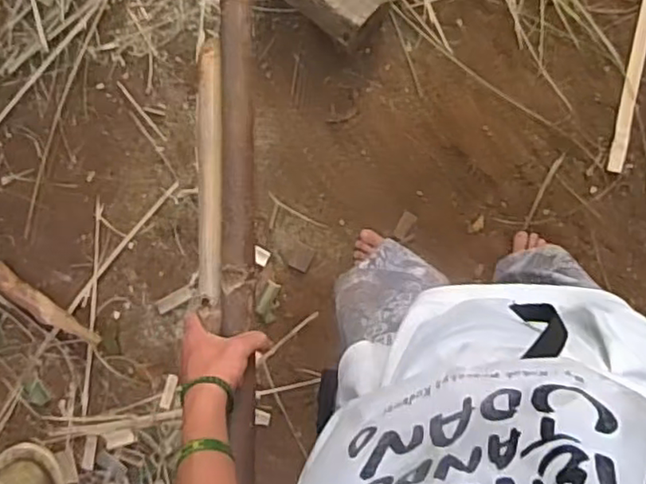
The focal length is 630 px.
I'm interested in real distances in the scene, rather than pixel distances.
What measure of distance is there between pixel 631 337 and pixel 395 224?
36.04 inches

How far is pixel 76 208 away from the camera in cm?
158.2

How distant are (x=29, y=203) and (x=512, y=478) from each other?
154.0 centimetres

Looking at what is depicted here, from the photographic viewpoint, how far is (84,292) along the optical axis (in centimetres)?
159.7

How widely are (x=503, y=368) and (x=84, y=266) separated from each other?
136.1 centimetres

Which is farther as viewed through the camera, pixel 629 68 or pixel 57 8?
pixel 57 8

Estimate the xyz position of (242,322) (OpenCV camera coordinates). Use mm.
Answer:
(-92, 89, 734)

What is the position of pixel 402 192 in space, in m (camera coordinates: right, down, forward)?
(0.184, -0.119, 1.446)

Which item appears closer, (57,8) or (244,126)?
(244,126)

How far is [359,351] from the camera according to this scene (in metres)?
0.69

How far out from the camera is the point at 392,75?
4.659 ft

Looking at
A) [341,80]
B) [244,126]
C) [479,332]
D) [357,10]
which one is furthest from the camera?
[341,80]

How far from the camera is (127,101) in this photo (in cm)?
154.3

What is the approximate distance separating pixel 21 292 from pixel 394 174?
978 millimetres

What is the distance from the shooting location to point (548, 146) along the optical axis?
4.469ft

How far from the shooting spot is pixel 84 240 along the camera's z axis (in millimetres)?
1585

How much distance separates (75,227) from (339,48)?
79.0 cm

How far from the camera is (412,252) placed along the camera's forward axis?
1417 millimetres

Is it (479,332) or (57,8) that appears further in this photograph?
(57,8)

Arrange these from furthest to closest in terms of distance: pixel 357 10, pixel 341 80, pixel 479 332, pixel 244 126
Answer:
pixel 341 80 → pixel 357 10 → pixel 244 126 → pixel 479 332

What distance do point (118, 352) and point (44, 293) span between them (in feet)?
0.78

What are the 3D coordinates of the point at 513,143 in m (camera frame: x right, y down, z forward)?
(0.422, -0.221, 1.379)

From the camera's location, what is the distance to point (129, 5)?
1498 millimetres
